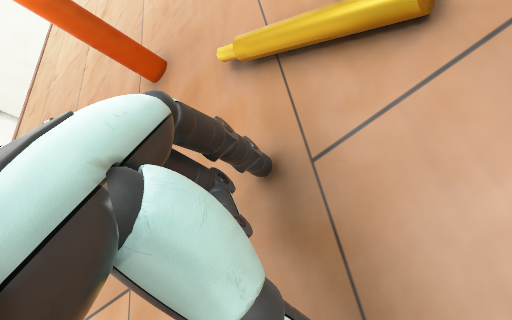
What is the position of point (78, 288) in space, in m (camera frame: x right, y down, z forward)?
(-0.028, 0.020, 0.061)

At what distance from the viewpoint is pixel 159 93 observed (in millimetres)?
121

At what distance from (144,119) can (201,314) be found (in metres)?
0.048

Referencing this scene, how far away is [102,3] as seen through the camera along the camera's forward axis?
62.1cm

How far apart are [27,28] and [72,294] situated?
3152 millimetres

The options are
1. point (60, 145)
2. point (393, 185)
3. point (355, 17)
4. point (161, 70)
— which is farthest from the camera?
point (161, 70)

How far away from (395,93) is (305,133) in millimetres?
43

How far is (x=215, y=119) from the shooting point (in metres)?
0.150

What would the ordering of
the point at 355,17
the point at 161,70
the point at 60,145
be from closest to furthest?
the point at 60,145 → the point at 355,17 → the point at 161,70

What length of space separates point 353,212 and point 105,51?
241mm

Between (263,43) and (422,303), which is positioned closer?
(422,303)

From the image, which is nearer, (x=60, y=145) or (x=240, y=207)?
(x=60, y=145)

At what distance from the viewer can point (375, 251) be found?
0.436 feet

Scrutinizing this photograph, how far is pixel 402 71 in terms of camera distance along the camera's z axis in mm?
154

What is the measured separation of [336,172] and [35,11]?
0.241m

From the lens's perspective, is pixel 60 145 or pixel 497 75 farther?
pixel 497 75

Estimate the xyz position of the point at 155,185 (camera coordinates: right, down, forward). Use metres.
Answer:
(-0.020, 0.005, 0.078)

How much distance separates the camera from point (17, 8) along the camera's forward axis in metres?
2.561

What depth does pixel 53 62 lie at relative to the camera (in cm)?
73.0

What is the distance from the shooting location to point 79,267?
62 mm

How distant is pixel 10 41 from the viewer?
2.719 metres

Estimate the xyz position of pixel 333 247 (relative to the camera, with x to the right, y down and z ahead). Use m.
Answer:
(0.028, 0.032, 0.145)
